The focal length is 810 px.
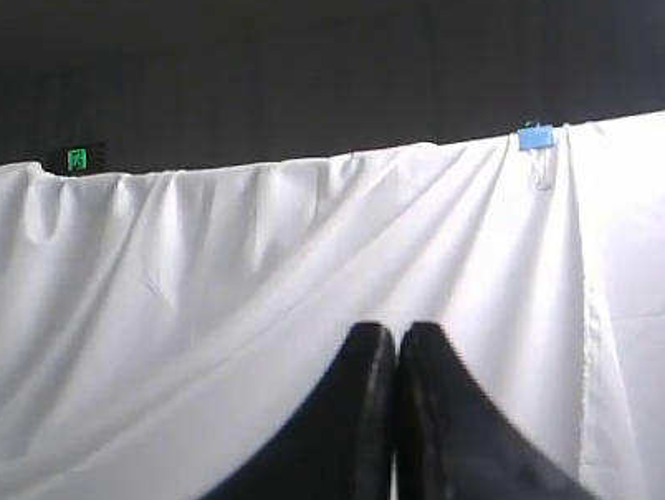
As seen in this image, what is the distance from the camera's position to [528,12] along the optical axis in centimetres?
411.2

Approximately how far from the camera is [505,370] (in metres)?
1.118

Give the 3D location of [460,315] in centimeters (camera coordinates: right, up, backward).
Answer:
(17.9, -9.1, -113.9)

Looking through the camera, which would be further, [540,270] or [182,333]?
[182,333]

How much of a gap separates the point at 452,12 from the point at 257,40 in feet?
3.864

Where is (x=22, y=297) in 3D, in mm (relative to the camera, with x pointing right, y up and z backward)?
(-467, -69, -1284)

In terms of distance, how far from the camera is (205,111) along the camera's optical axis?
4782 mm

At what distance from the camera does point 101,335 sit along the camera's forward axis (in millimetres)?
1256

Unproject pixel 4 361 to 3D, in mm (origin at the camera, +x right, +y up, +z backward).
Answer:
(-493, -166, -1291)

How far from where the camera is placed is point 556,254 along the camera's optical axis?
1124 mm

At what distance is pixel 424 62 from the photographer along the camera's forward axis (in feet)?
14.069

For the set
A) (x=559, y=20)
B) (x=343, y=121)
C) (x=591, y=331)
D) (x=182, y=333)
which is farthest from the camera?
(x=343, y=121)

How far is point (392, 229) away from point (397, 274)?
6.5 cm

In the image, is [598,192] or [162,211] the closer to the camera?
[598,192]

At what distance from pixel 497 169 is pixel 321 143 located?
3.329 m

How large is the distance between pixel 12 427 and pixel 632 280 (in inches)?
36.71

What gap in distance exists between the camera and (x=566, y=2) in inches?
159.29

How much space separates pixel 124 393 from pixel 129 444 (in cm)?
7.3

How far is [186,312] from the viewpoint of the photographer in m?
1.245

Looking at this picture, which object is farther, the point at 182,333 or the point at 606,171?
the point at 182,333

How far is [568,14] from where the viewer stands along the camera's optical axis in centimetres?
403.6

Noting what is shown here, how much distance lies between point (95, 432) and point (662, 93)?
3.386m

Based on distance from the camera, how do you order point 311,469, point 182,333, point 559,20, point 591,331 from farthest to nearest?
1. point 559,20
2. point 182,333
3. point 591,331
4. point 311,469
